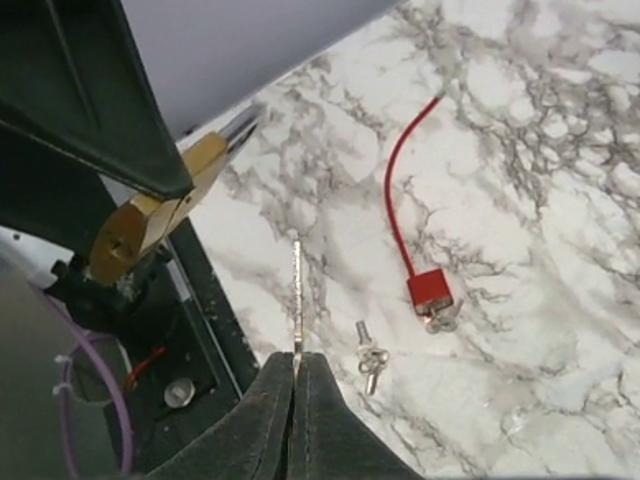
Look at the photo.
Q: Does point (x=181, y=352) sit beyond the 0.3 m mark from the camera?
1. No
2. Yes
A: 2
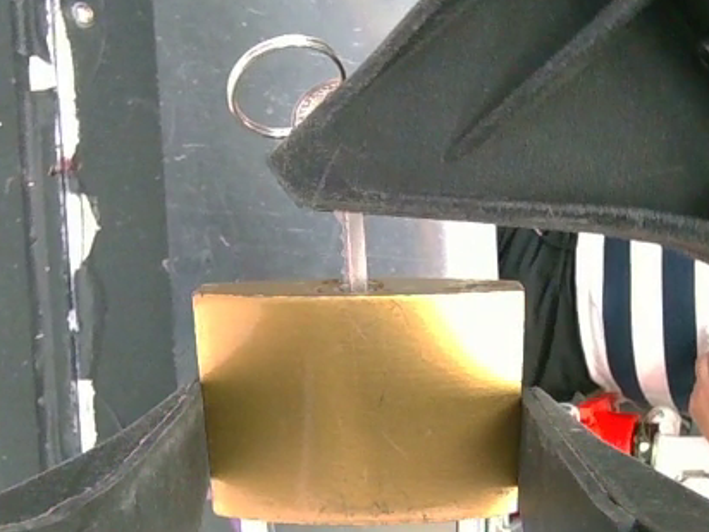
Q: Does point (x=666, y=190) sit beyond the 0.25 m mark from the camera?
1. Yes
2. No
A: 2
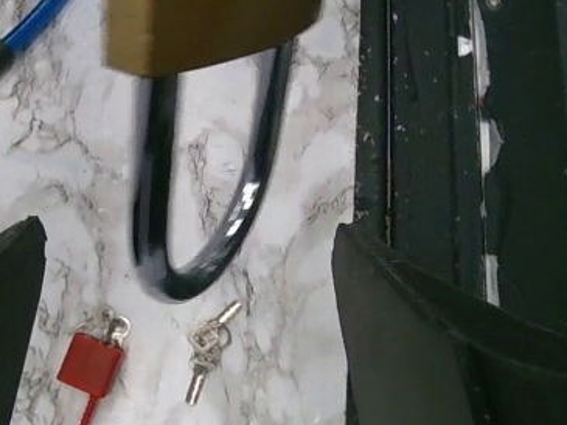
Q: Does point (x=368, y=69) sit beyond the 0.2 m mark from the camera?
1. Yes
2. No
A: 1
